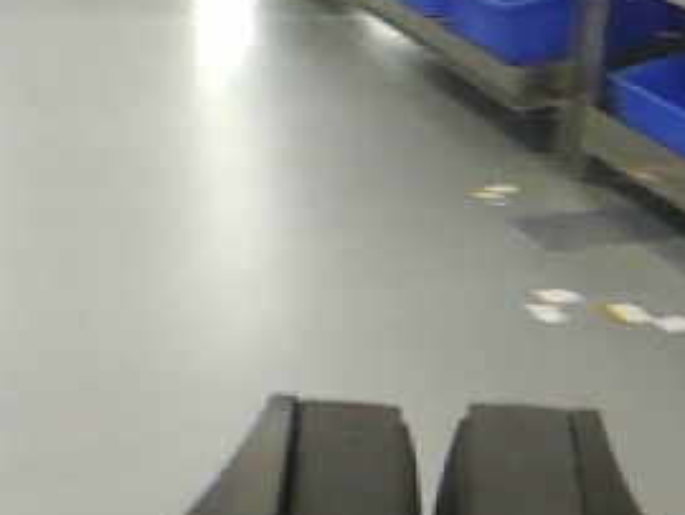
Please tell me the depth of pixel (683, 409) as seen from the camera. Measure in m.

Approx. 1.85 metres

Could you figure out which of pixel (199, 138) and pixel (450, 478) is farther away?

Pixel (199, 138)

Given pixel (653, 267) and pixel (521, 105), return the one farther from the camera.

Pixel (521, 105)

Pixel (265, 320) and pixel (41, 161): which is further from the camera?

Pixel (41, 161)

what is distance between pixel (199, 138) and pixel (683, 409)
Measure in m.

Approx. 1.30 metres

